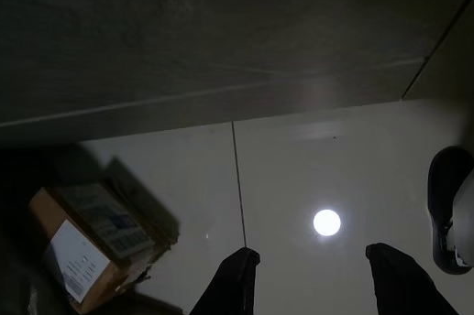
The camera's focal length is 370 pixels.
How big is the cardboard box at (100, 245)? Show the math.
True span ≈ 20.6 cm
Endpoints: (62, 187), (129, 288)
Span in the image = sqrt((129 - 62)^2 + (288 - 187)^2) = 121 px
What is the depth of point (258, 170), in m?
0.657
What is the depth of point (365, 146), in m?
0.603
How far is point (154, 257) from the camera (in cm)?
67.9
